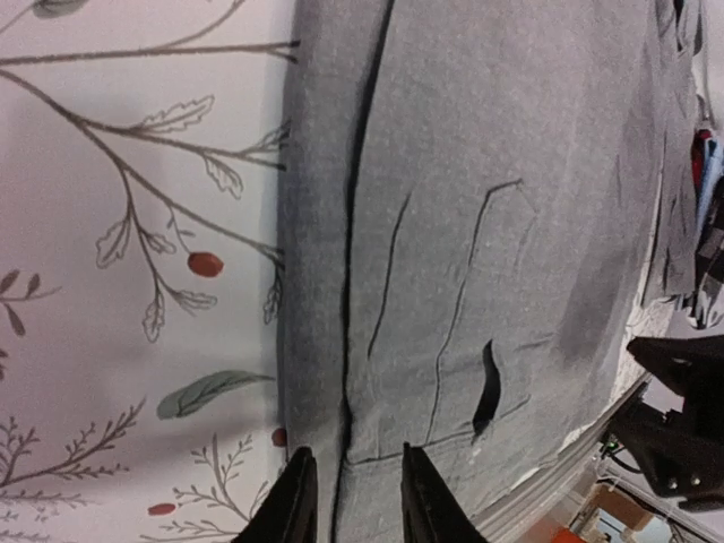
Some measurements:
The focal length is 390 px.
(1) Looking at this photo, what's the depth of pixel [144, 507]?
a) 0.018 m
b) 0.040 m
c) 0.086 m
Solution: c
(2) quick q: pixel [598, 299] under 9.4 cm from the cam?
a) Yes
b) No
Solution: b
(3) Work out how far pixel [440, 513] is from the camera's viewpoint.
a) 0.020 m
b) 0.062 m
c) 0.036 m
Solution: b
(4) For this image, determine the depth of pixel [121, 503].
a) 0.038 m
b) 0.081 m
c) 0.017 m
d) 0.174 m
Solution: b
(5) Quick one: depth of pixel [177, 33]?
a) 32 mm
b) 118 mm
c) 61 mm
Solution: c
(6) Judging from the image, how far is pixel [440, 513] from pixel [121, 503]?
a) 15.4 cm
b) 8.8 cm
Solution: b
